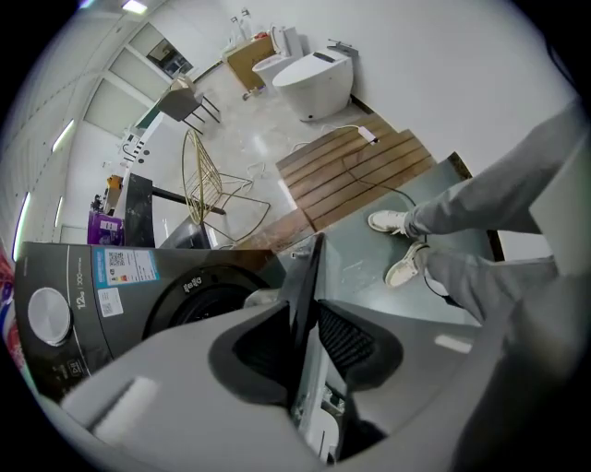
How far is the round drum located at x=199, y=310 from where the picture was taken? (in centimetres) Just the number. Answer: 23.2
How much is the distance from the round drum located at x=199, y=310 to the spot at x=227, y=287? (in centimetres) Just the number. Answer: 10.5
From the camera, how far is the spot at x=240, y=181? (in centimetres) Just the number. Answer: 121.9
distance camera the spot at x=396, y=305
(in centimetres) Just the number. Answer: 53.8
